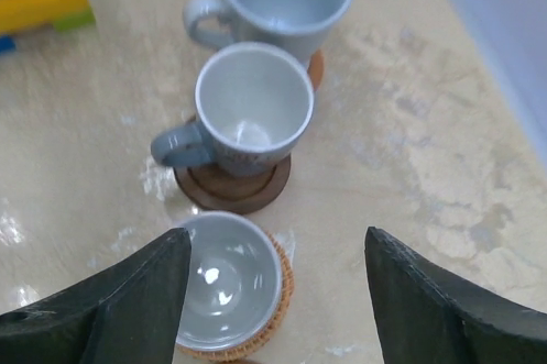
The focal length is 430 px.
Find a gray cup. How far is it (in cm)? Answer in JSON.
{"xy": [231, 278], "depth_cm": 22.6}
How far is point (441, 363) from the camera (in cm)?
8.0
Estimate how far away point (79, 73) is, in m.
0.335
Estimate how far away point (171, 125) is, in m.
0.335
